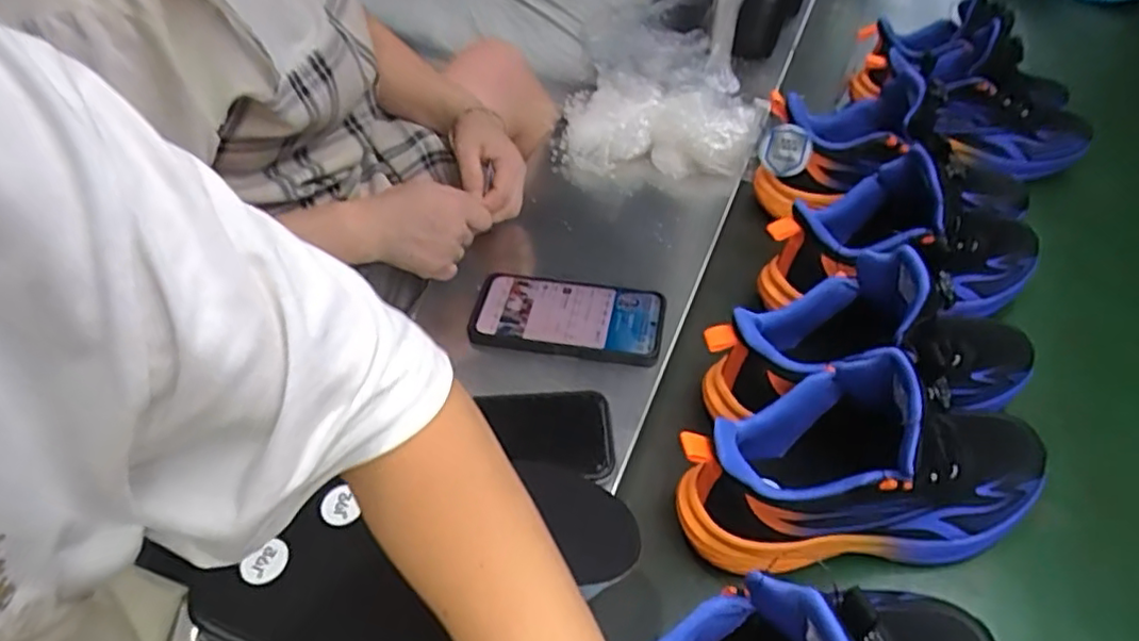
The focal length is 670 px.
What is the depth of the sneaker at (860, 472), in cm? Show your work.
Edges: (678, 481), (1047, 463)
Actual size across the line of sight ≈ 24.1 cm
Size in pixels = √((1047 − 678)² + (481 − 463)²) = 369 px
Depth = focal length × actual size / size in pixels = 670 × 24.1 / 369 = 43.8 cm
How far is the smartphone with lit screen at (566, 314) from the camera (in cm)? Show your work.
Edges: (473, 308), (662, 331)
Actual size across the line of sight ≈ 16.6 cm
Size in pixels = √((662 − 473)² + (331 − 308)²) = 190 px
Depth = focal length × actual size / size in pixels = 670 × 16.6 / 190 = 58.5 cm
